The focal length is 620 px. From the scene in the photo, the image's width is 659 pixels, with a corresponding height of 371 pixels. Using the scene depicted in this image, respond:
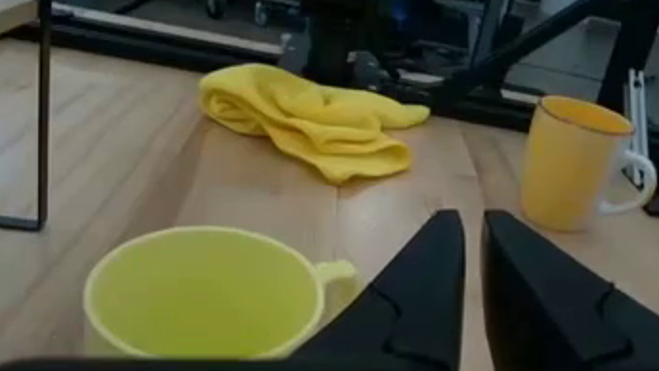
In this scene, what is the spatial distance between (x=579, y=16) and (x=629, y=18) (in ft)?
0.196

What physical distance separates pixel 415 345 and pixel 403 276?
0.68 inches

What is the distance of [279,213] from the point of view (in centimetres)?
49.2

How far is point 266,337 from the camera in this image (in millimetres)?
288

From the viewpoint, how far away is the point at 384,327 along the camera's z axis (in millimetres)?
66

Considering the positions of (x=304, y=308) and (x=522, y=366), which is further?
(x=304, y=308)

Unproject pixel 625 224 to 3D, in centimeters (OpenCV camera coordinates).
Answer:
(28.9, 4.0, 57.2)

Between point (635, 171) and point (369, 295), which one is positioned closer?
point (369, 295)

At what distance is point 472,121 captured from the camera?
785mm

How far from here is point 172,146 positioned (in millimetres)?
571

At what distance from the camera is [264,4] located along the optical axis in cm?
443.4

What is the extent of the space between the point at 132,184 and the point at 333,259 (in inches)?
6.62

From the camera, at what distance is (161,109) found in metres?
0.642

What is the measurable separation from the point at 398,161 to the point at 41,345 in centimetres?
35.8

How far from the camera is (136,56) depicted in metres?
0.781

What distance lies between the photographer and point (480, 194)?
583 millimetres

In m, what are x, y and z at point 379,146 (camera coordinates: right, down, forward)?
(0.051, -0.039, 0.613)

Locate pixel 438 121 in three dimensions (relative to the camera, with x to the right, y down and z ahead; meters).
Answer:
(0.137, -0.080, 0.762)

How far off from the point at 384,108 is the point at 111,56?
0.329m

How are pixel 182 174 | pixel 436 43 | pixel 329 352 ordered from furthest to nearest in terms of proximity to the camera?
pixel 436 43
pixel 182 174
pixel 329 352

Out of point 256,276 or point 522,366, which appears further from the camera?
point 256,276

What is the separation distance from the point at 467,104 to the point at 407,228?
33.9 cm

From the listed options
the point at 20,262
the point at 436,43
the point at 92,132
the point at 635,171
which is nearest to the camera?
the point at 20,262
